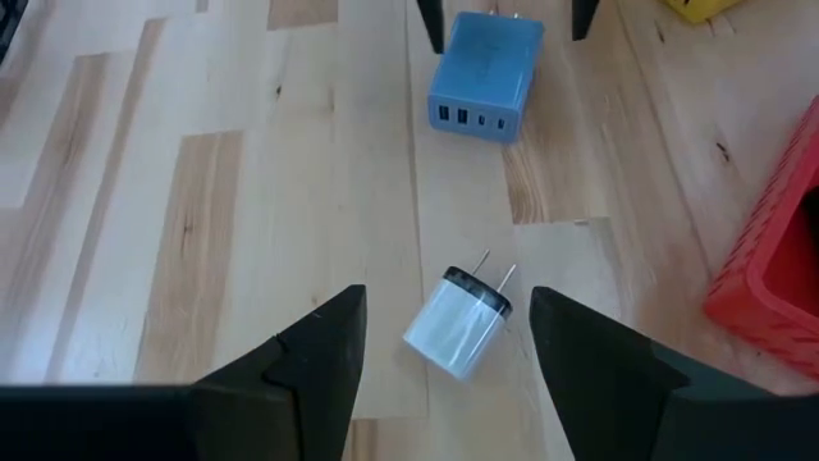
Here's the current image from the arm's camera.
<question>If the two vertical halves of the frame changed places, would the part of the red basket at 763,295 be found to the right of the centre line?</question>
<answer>No</answer>
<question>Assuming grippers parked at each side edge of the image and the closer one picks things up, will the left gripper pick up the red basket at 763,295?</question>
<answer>No</answer>
